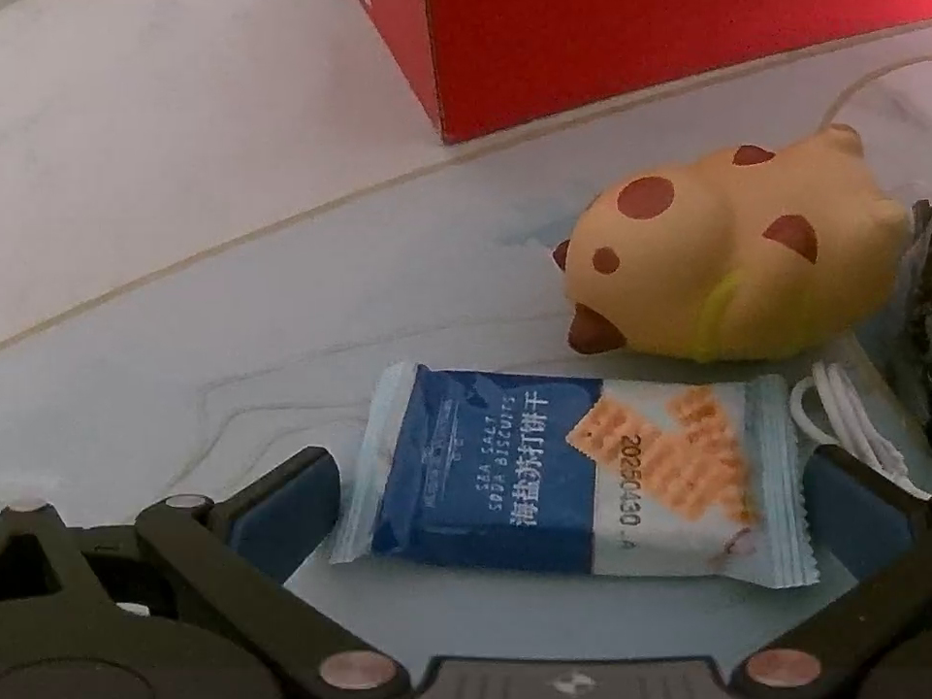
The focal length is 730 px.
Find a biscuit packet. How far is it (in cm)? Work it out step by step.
Location: (479, 469)
Endpoints: (574, 572), (585, 377)
Apparent span = sqrt((585 - 574)**2 + (572 - 377)**2) = 195 px
Physical span ~ 4.0 cm
Depth = focal length * physical span / apparent span = 730 * 4.0 / 195 = 15.0 cm
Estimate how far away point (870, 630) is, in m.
0.06
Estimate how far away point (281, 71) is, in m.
0.26
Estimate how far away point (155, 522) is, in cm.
8.2
